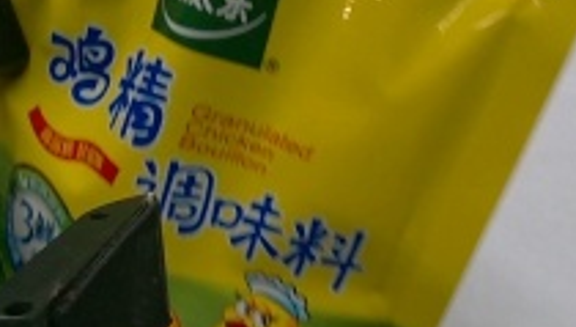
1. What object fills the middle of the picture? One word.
Packet
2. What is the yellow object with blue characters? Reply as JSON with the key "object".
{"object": "packet of chicken bouillon"}
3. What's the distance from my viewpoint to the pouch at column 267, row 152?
Roughly 145 mm
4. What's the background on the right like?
It is a plain, pale grey-white surface.
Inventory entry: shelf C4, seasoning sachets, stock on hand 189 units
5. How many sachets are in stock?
189 units
